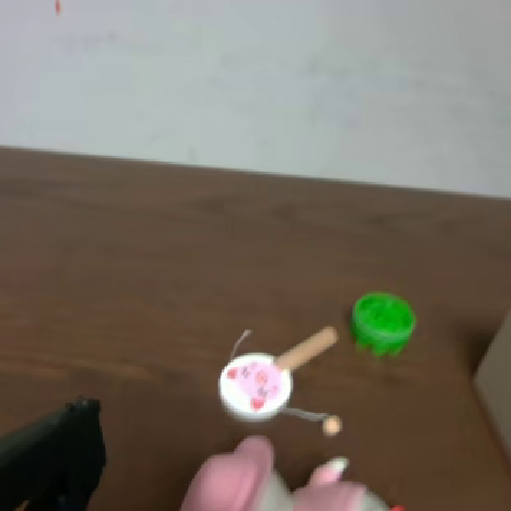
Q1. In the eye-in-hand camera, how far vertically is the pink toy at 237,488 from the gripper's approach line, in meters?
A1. down by 0.123

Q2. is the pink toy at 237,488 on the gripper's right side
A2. nope

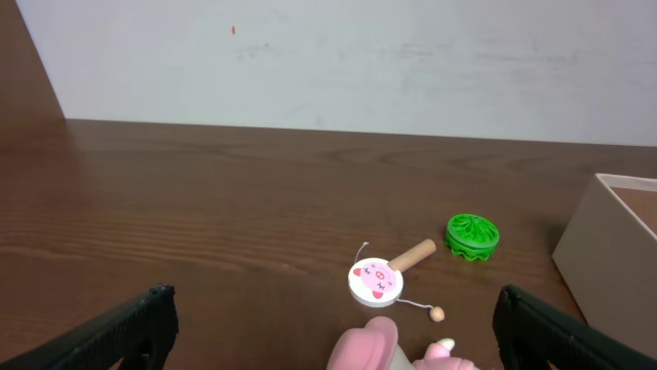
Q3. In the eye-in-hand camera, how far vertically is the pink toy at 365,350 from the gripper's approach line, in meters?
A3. down by 0.106

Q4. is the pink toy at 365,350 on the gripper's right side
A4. yep

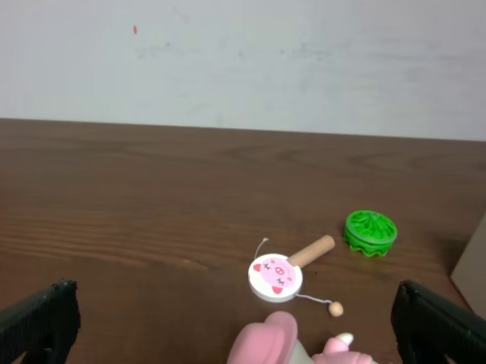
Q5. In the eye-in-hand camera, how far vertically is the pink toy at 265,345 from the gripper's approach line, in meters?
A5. down by 0.105

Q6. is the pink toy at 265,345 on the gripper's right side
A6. yep

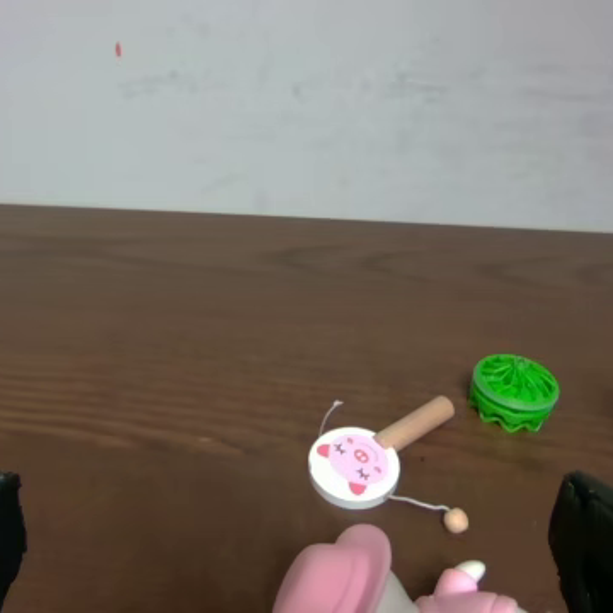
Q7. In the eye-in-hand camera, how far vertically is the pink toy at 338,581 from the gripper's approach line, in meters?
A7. down by 0.106

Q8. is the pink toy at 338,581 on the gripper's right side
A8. yep

